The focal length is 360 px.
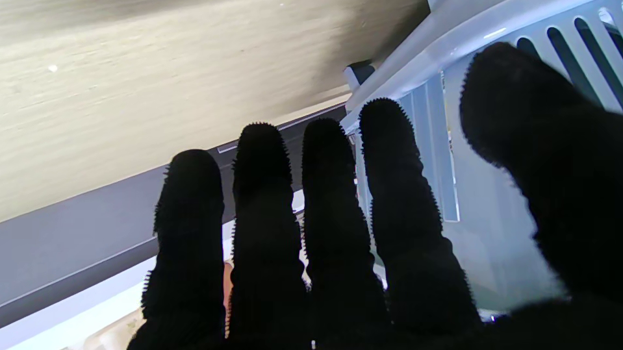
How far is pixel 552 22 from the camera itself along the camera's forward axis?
184 millimetres

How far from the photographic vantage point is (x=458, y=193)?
213mm

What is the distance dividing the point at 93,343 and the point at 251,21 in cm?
49.9

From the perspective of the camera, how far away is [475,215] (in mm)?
203

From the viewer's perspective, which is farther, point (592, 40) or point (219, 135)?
point (219, 135)

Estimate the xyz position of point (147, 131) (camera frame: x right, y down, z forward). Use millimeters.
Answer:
(-146, -39, 322)

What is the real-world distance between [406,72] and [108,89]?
18.6 cm

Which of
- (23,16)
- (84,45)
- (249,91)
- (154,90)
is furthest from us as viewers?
(249,91)

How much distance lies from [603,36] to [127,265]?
0.602 metres

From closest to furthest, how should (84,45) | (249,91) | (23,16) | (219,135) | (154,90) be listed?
1. (23,16)
2. (84,45)
3. (154,90)
4. (249,91)
5. (219,135)

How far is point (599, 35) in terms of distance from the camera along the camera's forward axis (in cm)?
19.0

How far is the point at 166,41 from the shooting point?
194mm

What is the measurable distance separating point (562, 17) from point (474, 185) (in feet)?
0.344

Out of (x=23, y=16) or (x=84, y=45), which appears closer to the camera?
(x=23, y=16)

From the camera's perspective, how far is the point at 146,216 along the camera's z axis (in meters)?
0.559

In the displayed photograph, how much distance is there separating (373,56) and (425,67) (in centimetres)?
19.1

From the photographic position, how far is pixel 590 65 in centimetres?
18.4

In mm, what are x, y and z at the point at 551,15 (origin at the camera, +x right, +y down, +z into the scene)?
(125, -83, 175)

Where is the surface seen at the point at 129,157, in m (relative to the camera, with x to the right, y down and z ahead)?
(-0.191, -0.019, 0.380)

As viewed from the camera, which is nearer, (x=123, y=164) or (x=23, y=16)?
(x=23, y=16)

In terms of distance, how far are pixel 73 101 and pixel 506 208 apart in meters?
0.257

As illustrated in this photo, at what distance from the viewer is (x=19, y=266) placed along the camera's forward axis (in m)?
0.498

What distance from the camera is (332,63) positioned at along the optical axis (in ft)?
1.150
